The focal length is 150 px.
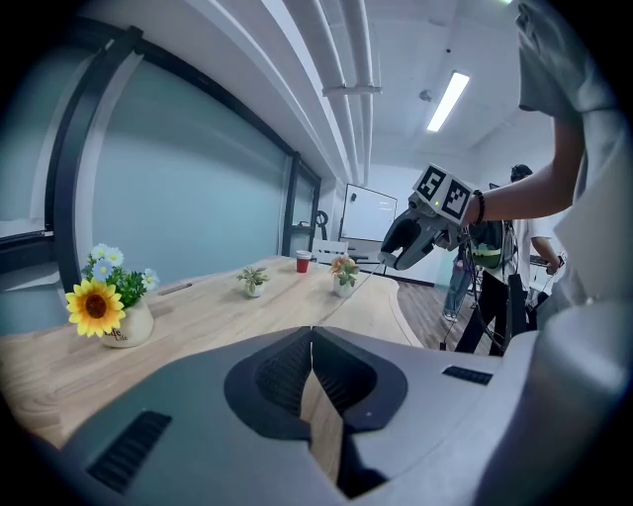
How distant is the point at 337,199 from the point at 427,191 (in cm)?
241.0

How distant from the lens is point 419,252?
0.743 feet

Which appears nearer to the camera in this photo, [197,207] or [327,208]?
[197,207]

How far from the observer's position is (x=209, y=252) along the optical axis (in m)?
0.84

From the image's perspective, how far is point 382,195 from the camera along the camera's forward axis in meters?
2.46

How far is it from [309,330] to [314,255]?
1330mm

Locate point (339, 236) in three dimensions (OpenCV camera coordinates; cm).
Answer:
(43.3, -29.1, 242.3)

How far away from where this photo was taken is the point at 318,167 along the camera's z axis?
5.975ft

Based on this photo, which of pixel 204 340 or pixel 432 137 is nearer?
pixel 204 340

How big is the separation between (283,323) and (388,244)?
301mm

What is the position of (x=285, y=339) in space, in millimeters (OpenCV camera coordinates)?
(-18, 56, 89)

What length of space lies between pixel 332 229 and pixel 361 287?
6.834 feet

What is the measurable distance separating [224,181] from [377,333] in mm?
1120

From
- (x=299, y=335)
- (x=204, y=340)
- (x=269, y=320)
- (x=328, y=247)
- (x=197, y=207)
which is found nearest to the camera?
(x=299, y=335)

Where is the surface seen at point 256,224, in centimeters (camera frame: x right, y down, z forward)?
(-49.7, -25.8, 123.9)

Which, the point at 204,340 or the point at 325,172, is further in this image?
the point at 325,172

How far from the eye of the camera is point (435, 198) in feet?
0.60

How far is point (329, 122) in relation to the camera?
3.724 ft

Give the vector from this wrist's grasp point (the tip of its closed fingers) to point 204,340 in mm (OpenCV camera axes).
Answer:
(-222, 116, 118)

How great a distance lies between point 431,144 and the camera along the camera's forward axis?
7.385 ft

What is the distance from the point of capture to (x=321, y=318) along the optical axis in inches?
14.67

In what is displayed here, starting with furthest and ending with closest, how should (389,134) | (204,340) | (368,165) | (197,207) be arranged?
(389,134) > (368,165) > (197,207) > (204,340)

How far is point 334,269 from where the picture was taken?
51.0cm

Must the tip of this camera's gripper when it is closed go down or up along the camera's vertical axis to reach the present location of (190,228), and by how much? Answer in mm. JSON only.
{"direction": "up", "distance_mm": 196}

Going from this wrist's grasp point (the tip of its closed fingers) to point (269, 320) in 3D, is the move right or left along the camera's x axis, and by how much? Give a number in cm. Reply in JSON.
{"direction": "left", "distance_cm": 11.5}

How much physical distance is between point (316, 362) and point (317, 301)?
0.37m

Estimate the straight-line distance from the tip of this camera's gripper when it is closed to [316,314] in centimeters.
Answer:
30.0
